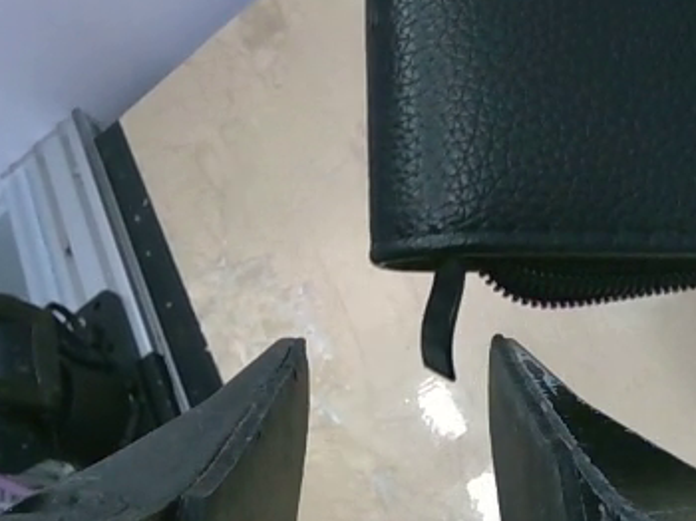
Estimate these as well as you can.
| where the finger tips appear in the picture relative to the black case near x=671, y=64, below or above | below |
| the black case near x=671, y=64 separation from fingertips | 71 millimeters |
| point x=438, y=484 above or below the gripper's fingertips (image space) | below |
